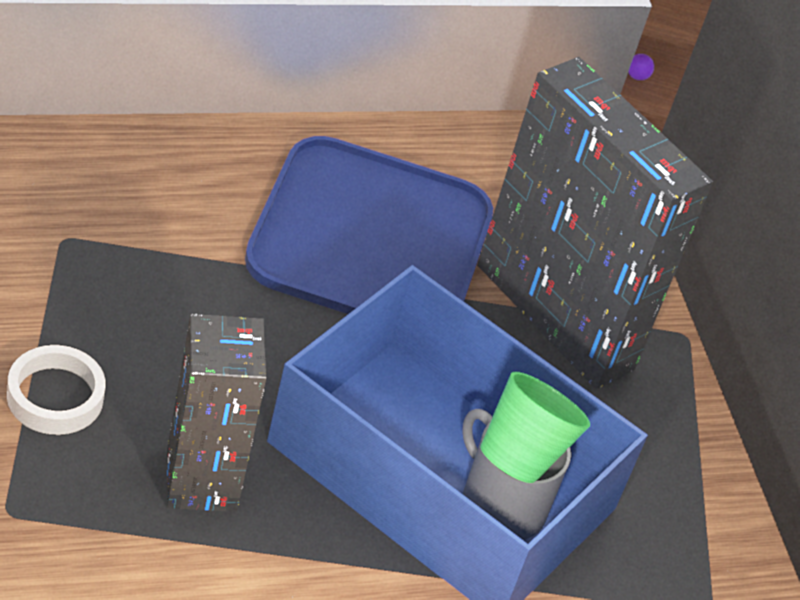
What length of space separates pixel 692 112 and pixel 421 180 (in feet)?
1.222

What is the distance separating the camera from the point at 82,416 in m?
2.036

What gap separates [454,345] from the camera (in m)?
2.137

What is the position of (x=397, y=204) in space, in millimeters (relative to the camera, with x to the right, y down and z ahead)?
(-3, -108, 2349)

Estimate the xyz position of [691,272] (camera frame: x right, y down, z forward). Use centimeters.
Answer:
(35.8, -3.4, 254.6)

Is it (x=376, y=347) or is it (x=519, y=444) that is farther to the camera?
(x=376, y=347)

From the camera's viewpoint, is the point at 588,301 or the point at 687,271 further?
the point at 687,271

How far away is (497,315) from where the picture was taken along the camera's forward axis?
2.265 meters

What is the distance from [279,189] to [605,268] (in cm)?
40.9

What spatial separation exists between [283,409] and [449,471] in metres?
0.187

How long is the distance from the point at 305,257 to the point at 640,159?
0.416 meters

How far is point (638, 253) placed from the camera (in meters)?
2.080

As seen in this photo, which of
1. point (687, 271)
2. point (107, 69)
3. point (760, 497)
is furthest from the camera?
point (687, 271)

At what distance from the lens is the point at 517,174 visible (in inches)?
86.30

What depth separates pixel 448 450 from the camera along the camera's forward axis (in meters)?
2.118

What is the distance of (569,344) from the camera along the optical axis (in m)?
2.226

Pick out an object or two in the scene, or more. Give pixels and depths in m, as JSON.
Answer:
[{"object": "tray", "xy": [364, 225], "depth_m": 2.316}]

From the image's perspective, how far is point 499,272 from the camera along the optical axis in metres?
2.281
